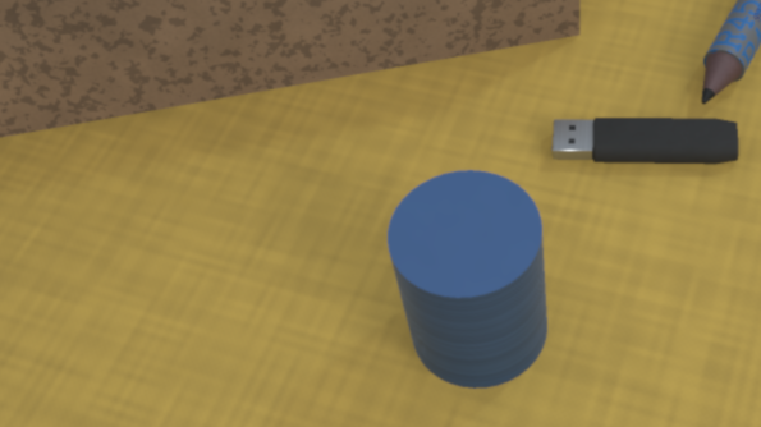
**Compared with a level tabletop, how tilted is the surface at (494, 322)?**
90 deg

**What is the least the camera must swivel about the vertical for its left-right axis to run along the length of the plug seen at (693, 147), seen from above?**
8 deg

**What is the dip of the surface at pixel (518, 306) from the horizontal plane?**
90 deg

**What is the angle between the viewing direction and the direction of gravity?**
37 deg

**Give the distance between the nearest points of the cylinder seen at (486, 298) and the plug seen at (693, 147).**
41 millimetres

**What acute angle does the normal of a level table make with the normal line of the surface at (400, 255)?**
0 deg

